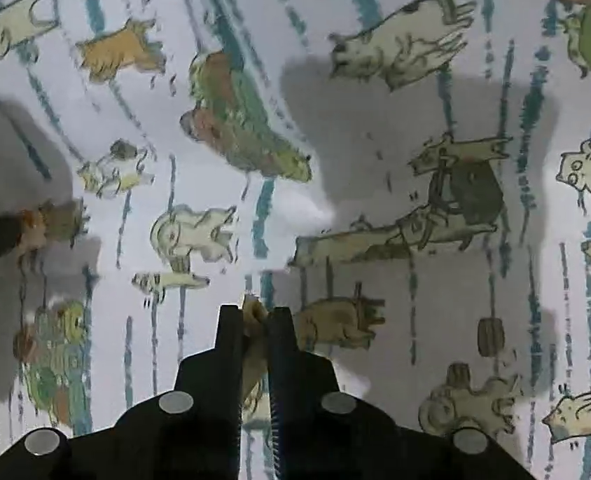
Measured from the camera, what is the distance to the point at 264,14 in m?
0.098

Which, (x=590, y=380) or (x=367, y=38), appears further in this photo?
(x=590, y=380)

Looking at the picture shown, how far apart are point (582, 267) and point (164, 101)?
20.1cm

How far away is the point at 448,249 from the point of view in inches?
7.00

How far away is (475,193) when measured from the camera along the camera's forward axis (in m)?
0.168

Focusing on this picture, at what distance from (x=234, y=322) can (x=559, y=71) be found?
0.399ft

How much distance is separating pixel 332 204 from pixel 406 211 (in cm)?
3.2

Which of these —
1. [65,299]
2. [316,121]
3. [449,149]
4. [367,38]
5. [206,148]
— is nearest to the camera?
[367,38]

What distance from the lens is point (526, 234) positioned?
169 millimetres

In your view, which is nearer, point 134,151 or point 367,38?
point 367,38

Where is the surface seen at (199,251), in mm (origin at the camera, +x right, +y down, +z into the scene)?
(-46, 6, 202)

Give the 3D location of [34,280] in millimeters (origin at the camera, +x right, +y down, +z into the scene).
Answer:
(-159, 28, 230)

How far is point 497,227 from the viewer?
0.557 feet

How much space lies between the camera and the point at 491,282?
174mm

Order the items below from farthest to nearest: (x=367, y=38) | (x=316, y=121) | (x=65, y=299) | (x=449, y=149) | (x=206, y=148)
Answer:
(x=65, y=299), (x=206, y=148), (x=449, y=149), (x=316, y=121), (x=367, y=38)

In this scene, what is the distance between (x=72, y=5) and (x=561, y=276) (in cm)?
24.0

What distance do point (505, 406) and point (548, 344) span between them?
1.27 inches

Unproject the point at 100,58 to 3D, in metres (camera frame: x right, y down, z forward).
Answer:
(-0.083, -0.077, 0.159)

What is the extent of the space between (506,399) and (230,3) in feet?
0.599

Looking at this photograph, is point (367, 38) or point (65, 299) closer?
point (367, 38)

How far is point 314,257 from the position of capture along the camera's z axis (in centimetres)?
18.9

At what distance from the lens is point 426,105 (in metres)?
0.127

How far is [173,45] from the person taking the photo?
0.152m
